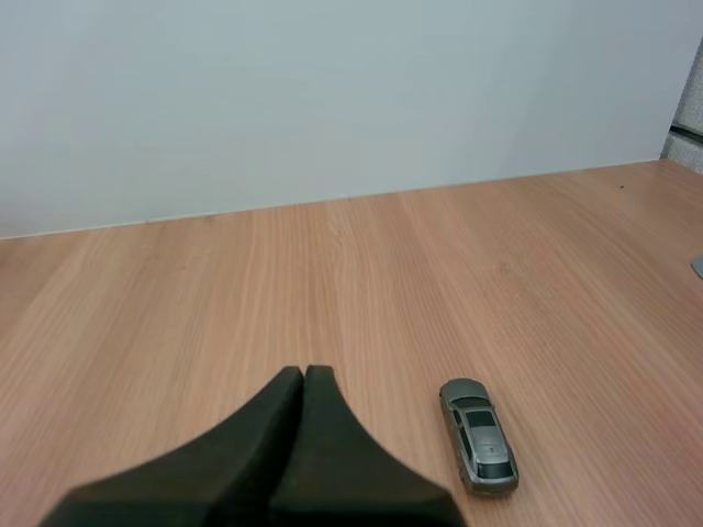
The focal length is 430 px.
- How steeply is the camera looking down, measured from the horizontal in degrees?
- 35°.
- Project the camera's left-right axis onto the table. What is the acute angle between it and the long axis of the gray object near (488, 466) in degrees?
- 86°.
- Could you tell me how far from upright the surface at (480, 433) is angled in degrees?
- 83°.
